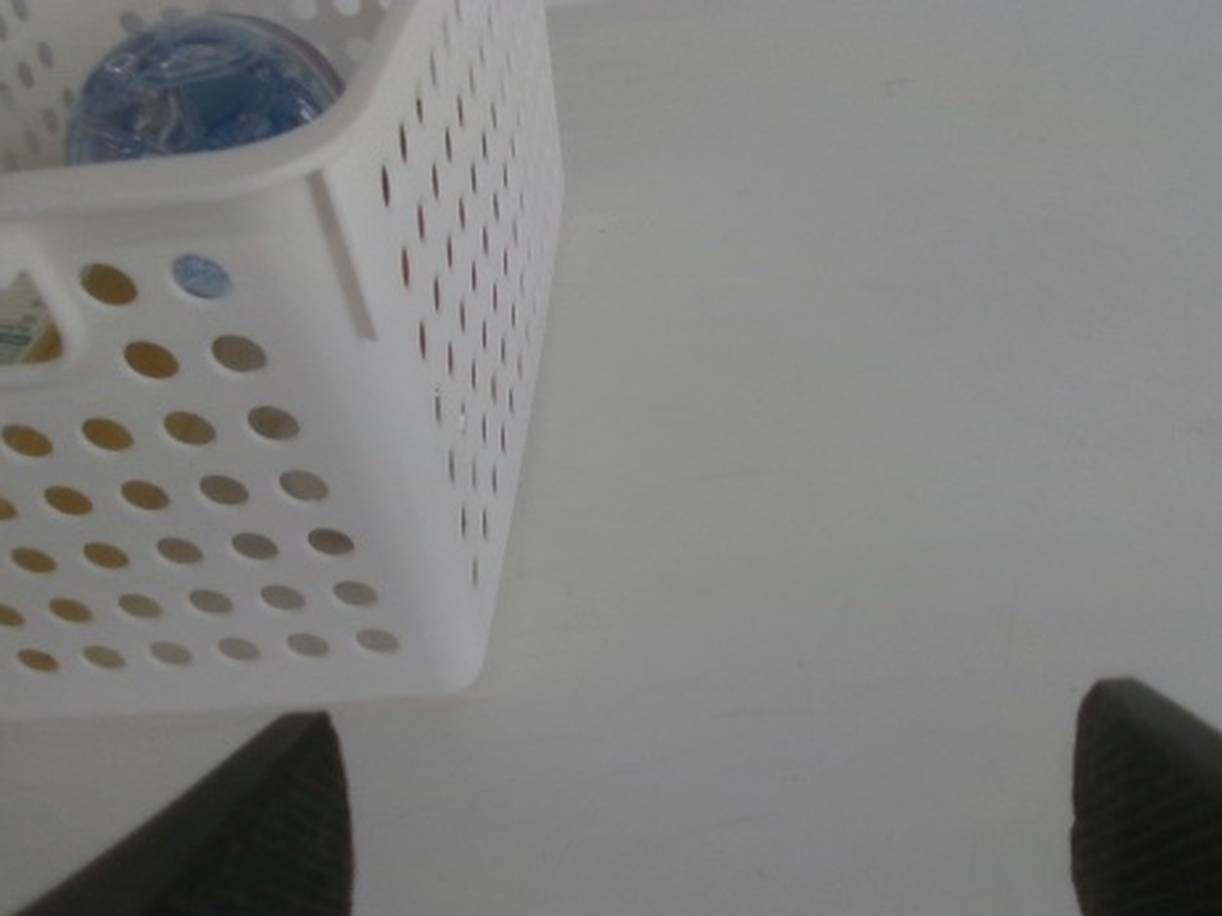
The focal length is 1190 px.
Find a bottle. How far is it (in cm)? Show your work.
Location: (212, 80)
Opposite edges: (80, 98), (332, 67)
Apparent size = √((332 − 80)² + (98 − 67)²) = 254 px
True size ≈ 6.8 cm
Depth = focal length × true size ÷ apparent size = 1190 × 6.8 ÷ 254 = 31.9 cm
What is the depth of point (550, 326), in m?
0.378
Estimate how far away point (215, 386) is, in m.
0.200
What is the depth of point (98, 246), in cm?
17.5
